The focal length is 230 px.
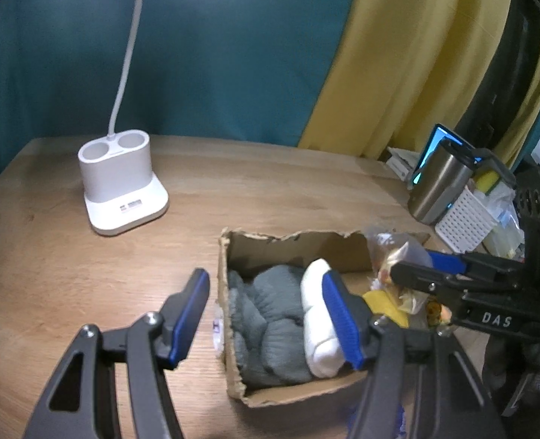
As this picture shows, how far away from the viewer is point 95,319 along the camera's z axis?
0.486 ft

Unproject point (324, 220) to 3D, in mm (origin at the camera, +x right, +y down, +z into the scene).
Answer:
(78, 1, 325)

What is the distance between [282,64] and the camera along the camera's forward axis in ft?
1.04

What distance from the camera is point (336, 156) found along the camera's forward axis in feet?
1.60

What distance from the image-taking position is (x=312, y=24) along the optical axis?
265 mm

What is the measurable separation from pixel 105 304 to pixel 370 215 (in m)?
0.39

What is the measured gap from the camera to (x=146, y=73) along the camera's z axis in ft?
0.91

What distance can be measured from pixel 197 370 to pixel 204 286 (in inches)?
4.08

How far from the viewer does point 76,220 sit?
206mm

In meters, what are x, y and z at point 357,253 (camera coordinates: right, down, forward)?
(0.094, 0.037, 0.231)

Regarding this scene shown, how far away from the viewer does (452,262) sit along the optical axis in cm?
15.8

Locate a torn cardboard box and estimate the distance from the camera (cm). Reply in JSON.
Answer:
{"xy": [261, 248], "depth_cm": 18.9}

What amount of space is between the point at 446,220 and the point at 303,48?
0.41m

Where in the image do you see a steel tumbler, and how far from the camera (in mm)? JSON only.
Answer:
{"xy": [438, 184], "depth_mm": 333}

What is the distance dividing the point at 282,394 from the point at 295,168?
356 millimetres

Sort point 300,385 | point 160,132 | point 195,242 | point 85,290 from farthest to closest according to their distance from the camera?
point 160,132, point 195,242, point 85,290, point 300,385

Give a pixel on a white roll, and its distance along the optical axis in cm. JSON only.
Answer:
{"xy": [318, 319], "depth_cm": 14.9}

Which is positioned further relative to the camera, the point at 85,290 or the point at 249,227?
the point at 249,227

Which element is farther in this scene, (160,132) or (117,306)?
(160,132)

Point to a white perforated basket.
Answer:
(464, 218)

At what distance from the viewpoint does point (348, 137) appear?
462 mm
